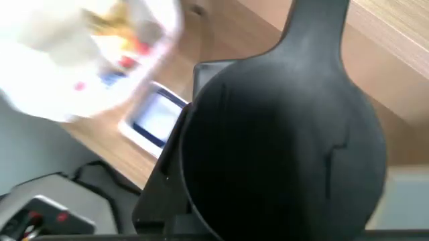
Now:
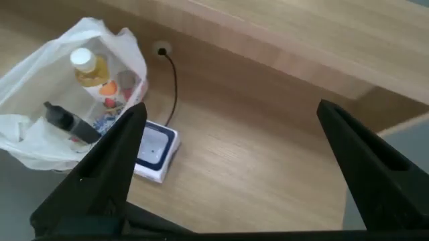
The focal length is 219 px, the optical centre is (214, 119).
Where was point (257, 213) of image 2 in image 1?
out of view
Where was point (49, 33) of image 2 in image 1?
out of view
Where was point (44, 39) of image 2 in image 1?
out of view
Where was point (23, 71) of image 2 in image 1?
out of view
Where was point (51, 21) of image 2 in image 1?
out of view
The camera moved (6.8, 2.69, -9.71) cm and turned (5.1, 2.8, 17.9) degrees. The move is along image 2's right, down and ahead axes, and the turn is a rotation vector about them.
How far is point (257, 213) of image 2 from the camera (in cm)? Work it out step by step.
Match in image 1: out of view, so can't triangulate
Estimated depth ≈ 45.0 cm
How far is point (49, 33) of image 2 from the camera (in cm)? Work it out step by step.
Match in image 1: out of view, so can't triangulate
Estimated depth ≈ 56.1 cm
